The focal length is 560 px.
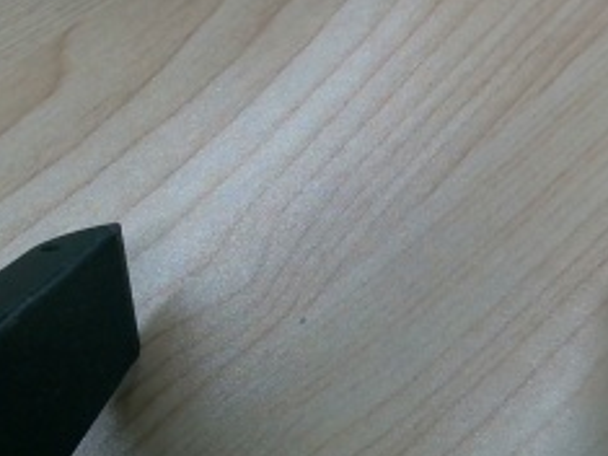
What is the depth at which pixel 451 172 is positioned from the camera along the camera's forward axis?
0.350 ft

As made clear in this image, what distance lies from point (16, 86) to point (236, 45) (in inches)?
1.83

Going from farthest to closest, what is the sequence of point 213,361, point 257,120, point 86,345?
point 257,120 > point 213,361 > point 86,345

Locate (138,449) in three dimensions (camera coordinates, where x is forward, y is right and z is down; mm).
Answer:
(89, -25, 34)

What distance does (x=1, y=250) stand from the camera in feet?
0.35

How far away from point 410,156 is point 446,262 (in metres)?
0.02

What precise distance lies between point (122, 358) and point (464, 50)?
0.301 feet

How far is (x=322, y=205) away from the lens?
10.5cm

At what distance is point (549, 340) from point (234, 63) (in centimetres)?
8.4

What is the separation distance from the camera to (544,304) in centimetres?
9.3

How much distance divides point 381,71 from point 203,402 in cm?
7.5

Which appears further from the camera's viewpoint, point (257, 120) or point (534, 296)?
point (257, 120)

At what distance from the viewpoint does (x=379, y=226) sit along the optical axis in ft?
0.34

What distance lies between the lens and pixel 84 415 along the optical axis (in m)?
0.07

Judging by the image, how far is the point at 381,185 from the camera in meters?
0.11

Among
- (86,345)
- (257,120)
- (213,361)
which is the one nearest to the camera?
(86,345)

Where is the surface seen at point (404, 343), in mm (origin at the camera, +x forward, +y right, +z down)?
(93, 17, 19)

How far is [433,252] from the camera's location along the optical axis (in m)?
0.10

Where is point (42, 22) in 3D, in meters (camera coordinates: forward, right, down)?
(0.132, -0.058, -0.046)

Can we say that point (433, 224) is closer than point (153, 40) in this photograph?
Yes

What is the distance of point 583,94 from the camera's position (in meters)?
0.11

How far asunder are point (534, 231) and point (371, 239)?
0.099ft

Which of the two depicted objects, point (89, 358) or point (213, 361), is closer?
point (89, 358)
